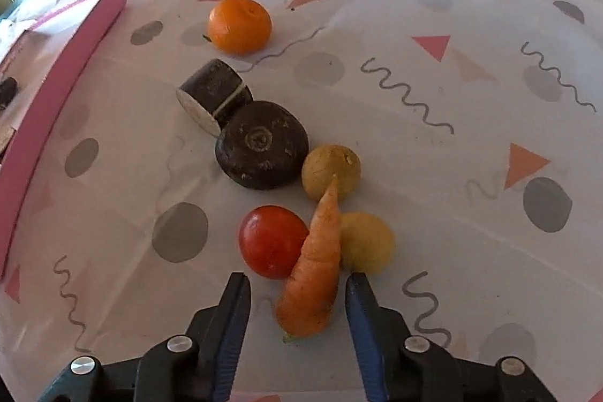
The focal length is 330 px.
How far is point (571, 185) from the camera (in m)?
0.133
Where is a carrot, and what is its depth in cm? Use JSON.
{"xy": [302, 311], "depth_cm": 11.1}
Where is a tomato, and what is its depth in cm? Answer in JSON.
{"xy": [272, 234], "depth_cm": 12.8}
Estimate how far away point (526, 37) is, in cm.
17.4
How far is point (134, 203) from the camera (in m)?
0.166
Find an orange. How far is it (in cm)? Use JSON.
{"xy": [240, 24], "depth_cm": 17.7}
